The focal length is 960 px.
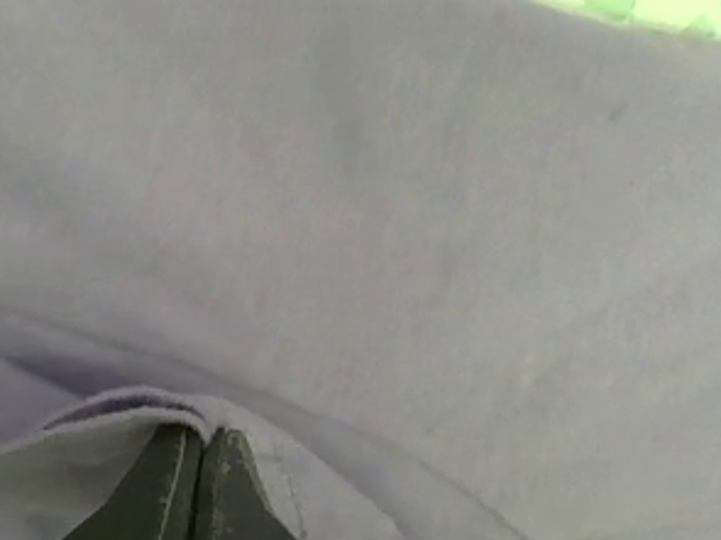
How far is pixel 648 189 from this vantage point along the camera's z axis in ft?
0.684

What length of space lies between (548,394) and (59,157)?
112 mm

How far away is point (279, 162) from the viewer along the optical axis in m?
0.173

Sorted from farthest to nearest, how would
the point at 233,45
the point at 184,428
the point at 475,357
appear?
the point at 475,357
the point at 233,45
the point at 184,428

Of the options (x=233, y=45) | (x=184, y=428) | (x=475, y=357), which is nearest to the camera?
(x=184, y=428)

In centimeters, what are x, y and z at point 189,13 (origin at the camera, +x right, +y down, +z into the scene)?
(-3.0, -4.4, 16.3)

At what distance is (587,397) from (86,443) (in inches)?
4.31

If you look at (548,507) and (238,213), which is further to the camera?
(548,507)

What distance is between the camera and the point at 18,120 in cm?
15.1

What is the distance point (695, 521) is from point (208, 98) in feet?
0.503

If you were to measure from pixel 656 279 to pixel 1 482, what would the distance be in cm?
14.1

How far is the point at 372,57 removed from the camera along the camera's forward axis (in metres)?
0.177

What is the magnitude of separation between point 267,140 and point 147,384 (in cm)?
4.9

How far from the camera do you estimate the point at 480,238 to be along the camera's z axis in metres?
0.192

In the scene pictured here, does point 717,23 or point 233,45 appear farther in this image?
point 717,23

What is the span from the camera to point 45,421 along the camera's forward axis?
0.517 feet

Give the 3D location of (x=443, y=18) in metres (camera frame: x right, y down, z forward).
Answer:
(0.015, -0.047, 0.182)

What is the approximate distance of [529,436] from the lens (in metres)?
0.205

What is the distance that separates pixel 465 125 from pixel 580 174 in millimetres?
29

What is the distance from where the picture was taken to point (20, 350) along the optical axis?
157 millimetres

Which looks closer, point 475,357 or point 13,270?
point 13,270

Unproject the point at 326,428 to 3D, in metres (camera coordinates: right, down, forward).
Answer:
(-0.007, 0.031, 0.183)

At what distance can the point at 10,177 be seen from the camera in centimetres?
15.2
